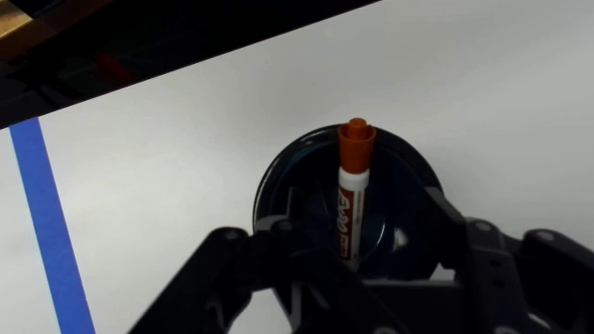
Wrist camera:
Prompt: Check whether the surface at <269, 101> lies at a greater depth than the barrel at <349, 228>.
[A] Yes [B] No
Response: A

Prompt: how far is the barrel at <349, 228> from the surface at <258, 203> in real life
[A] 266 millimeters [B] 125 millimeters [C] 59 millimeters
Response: C

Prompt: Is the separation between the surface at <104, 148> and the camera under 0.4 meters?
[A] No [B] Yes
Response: B

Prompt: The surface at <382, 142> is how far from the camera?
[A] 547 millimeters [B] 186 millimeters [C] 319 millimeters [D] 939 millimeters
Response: B

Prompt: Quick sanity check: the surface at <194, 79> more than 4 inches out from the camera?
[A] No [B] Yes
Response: B

